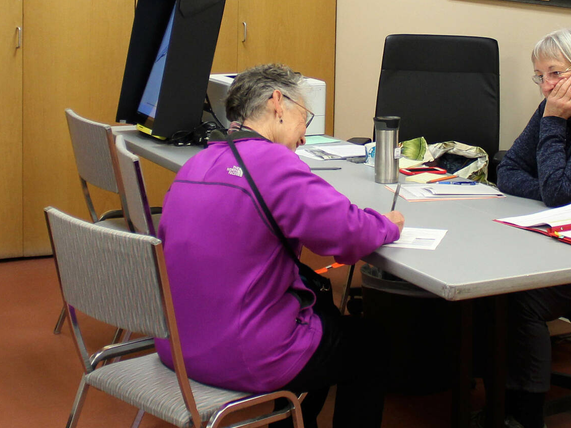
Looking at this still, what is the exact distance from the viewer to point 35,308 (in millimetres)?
4204

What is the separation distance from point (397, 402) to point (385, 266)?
108 cm

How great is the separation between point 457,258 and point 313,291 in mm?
377

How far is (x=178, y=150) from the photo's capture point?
369 centimetres

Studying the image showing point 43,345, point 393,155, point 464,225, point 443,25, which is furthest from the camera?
point 443,25

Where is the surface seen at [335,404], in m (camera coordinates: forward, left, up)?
(2.55, -0.13, -0.48)

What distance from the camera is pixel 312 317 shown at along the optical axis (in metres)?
2.36

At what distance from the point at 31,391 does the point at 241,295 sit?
1413 mm

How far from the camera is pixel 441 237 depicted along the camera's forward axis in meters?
2.44

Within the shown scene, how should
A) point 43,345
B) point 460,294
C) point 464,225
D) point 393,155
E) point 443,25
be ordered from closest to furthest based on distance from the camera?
point 460,294
point 464,225
point 393,155
point 43,345
point 443,25

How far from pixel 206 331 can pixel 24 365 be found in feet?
5.10

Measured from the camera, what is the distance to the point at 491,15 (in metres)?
4.23

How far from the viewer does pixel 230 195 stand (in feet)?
7.24

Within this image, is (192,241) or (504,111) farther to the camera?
(504,111)

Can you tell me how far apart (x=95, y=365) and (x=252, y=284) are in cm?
44

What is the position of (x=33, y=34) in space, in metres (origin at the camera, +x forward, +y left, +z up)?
(4.73, 1.16, 0.83)

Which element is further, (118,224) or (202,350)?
(118,224)

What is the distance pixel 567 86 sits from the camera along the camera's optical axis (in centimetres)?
287

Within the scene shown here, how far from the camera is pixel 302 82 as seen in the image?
2541 mm

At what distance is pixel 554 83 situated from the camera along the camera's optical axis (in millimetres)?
2906

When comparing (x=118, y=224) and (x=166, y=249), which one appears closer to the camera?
(x=166, y=249)

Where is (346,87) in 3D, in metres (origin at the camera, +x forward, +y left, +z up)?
(5.40, -0.33, 0.68)

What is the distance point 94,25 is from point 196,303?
2927 mm
